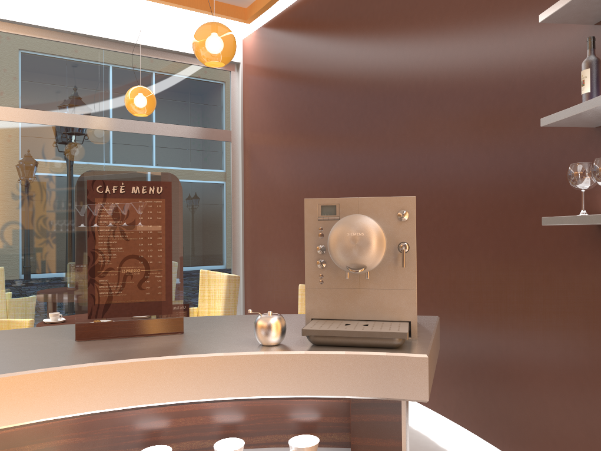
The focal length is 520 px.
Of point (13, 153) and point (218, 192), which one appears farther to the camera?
point (218, 192)

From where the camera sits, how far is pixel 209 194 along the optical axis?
21.2 ft

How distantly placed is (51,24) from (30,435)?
17.7ft

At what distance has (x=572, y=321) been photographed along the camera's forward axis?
7.92 feet

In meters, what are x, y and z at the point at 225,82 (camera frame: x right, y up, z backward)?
(-0.94, 1.81, -6.59)

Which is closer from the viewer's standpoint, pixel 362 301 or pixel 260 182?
pixel 362 301

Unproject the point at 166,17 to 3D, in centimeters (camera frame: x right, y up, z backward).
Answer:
(-156, 243, -610)

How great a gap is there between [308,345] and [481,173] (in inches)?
90.3

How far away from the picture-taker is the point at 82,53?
5.68 m

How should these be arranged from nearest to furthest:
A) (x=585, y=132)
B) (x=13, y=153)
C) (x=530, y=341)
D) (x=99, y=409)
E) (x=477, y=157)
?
(x=99, y=409), (x=585, y=132), (x=530, y=341), (x=477, y=157), (x=13, y=153)

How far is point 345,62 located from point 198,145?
2387mm

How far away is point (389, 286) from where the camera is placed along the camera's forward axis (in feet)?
4.09

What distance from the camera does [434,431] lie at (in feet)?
11.6

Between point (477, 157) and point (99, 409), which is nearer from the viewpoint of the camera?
point (99, 409)

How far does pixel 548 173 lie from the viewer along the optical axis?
2576 mm

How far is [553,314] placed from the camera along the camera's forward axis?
8.34 feet

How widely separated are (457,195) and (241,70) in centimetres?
410

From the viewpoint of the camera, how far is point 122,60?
5.91m

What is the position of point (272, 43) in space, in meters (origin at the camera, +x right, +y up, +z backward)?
(-0.32, 2.09, -5.98)

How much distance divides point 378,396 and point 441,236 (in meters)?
2.57

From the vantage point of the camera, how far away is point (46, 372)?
3.28 feet

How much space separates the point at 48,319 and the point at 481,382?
3.16 meters

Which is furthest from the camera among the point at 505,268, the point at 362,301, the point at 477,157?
the point at 477,157
